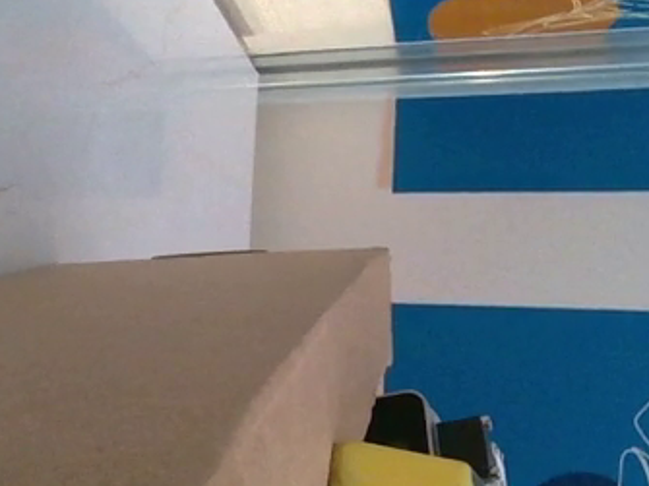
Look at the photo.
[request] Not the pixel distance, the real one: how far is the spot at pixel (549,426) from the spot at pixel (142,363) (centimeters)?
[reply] 64.1
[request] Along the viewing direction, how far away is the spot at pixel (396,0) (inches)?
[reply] 27.3
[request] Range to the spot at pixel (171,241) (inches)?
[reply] 20.4
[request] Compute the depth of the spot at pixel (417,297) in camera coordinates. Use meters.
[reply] 0.758
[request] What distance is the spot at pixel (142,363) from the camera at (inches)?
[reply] 5.7
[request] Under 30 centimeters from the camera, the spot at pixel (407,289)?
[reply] no
